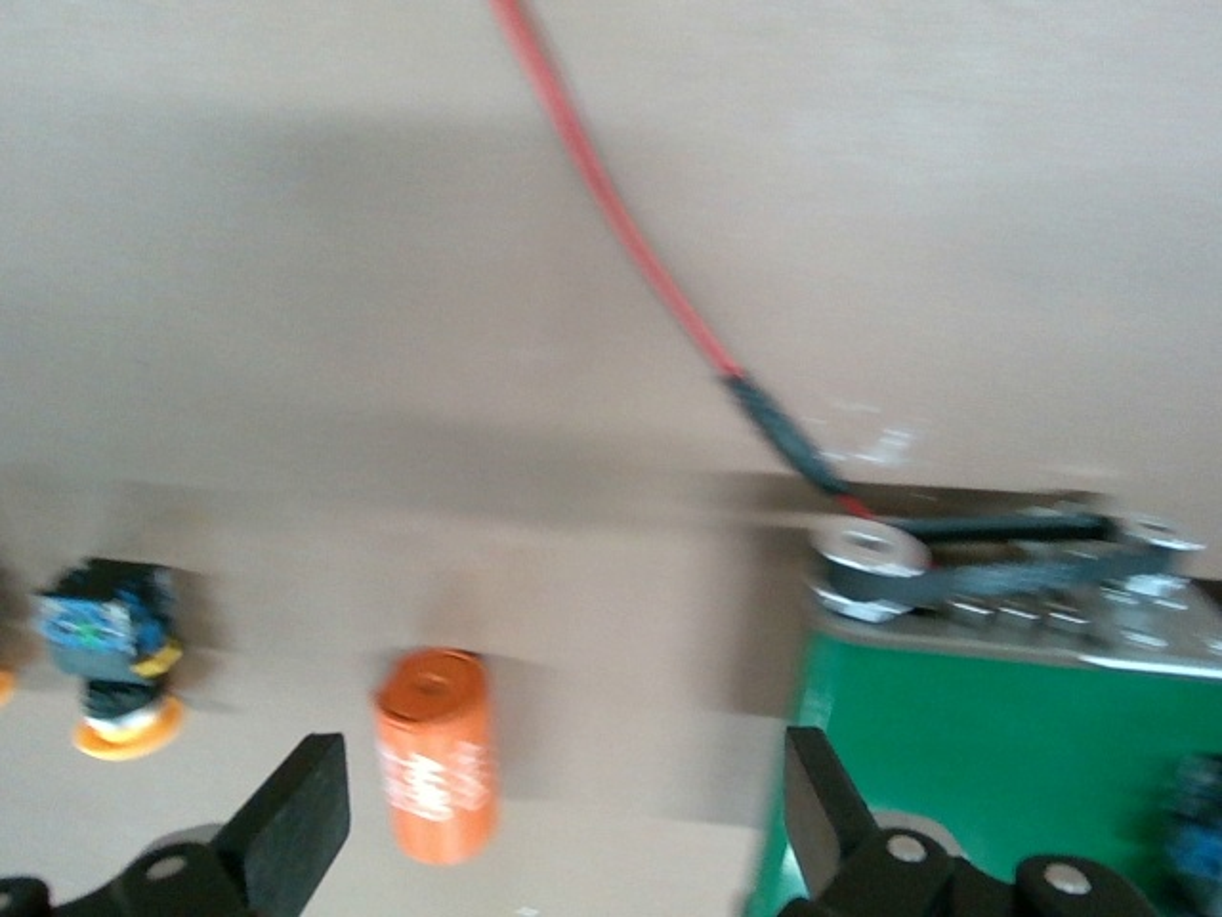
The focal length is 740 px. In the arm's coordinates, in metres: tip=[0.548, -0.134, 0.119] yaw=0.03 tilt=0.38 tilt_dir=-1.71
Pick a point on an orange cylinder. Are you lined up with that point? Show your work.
Orange cylinder: at (434, 711)
Where the gripper would land: (611, 483)
Error right in the picture ≈ -0.067 m
Error up in the picture ≈ -0.082 m
Picture right, in the arm's axes = (cos(yaw), sin(yaw)) = (cos(0.03), sin(0.03)) = (1.000, 0.030)
Picture up, in the arm's axes = (-sin(yaw), cos(yaw)) = (-0.030, 1.000)
Move = error right × picture right + error up × picture up = -0.067 × (1.000, 0.030) + (-0.082) × (-0.030, 1.000) = (-0.065, -0.084) m
Target = tip + move = (0.548, -0.134) + (-0.065, -0.084) = (0.483, -0.218) m
Distance to move = √((-0.065)² + (-0.084)²) = 0.106 m
Lined up (within 0.02 m)? 0.106 ≥ 0.02, so no
